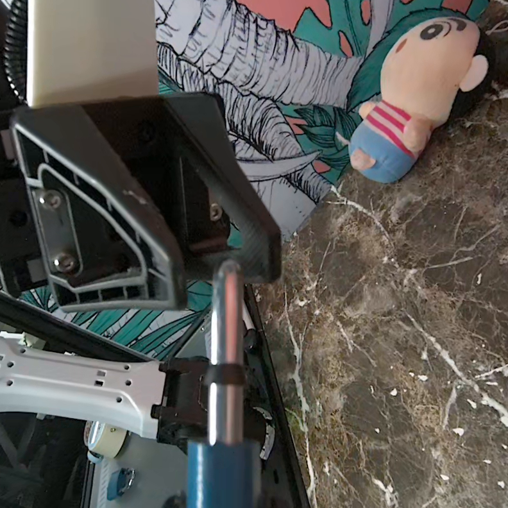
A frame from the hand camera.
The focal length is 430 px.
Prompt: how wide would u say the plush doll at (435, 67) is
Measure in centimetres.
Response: Something like 9.0 centimetres.

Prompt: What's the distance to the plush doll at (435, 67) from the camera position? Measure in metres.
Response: Its depth is about 0.437 metres.

